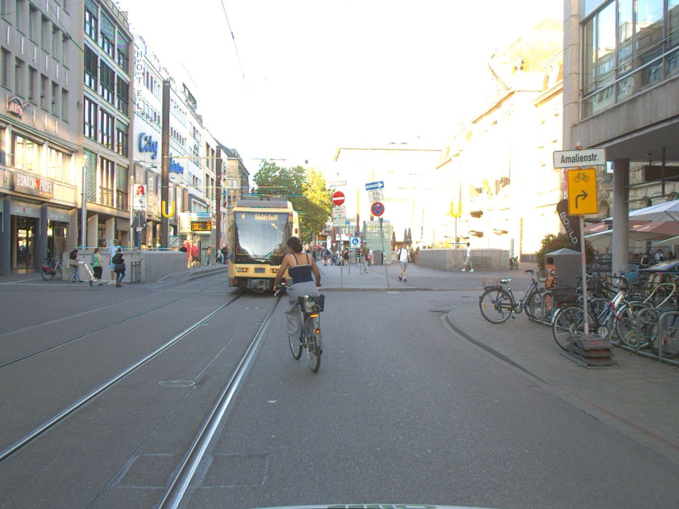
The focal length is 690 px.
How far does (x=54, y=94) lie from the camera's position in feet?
135

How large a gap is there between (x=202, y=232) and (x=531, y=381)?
49345mm

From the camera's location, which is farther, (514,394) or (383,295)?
(383,295)

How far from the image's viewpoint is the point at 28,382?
799 cm

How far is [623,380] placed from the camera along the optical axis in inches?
334

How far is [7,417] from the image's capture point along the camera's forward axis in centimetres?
642

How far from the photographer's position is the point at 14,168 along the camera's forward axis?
35.9 m

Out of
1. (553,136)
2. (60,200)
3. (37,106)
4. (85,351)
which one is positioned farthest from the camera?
(553,136)

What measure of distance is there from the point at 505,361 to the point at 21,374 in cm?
661

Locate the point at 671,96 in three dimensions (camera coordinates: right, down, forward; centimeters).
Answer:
(647, -294, 1329)

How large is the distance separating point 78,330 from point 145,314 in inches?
149

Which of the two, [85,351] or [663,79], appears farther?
[663,79]

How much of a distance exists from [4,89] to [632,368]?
33.2 metres

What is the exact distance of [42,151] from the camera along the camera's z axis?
130ft

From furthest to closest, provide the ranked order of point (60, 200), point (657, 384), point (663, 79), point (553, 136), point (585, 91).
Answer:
point (553, 136), point (60, 200), point (585, 91), point (663, 79), point (657, 384)

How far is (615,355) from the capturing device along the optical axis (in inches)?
398

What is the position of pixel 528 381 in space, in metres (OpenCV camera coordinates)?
(2.35, 1.52, 8.53)

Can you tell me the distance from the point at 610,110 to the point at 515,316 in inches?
207

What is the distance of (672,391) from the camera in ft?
25.7

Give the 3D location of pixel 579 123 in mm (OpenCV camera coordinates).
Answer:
(6284, -3273, 17824)

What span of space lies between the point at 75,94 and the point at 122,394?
4073 cm

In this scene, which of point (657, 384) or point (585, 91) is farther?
point (585, 91)

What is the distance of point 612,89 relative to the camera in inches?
663
